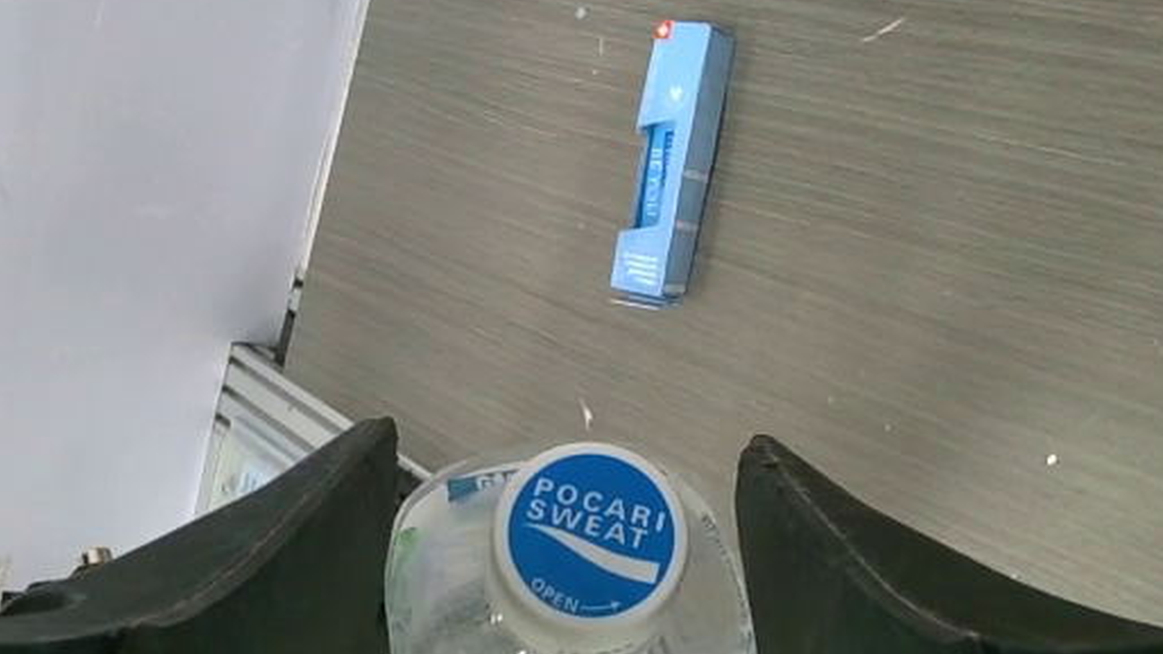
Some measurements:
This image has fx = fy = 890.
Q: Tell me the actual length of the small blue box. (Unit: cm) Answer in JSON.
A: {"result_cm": 16.4}
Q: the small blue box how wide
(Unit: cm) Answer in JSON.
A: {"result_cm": 4.0}
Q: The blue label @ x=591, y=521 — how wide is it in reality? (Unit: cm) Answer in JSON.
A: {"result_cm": 2.5}
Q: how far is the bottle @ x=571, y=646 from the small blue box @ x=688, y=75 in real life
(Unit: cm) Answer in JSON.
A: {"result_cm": 43.1}
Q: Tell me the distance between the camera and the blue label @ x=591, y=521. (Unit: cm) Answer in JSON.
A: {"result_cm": 13.4}
